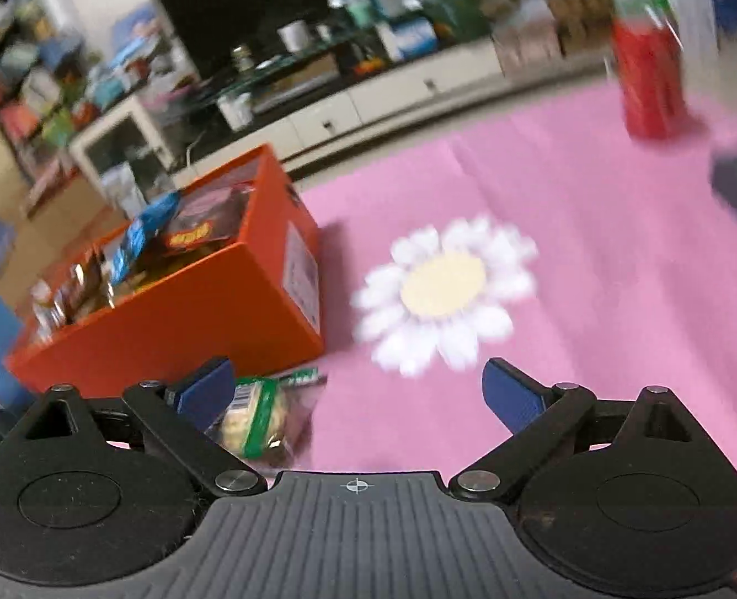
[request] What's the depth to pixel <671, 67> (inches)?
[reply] 9.0 inches
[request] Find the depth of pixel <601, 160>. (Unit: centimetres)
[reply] 30.3 centimetres
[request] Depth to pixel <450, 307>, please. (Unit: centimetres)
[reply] 26.4 centimetres
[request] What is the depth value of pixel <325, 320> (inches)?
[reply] 11.9 inches
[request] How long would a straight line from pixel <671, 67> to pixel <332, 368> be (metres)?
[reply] 0.360 metres
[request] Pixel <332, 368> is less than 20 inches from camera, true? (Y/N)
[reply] Y
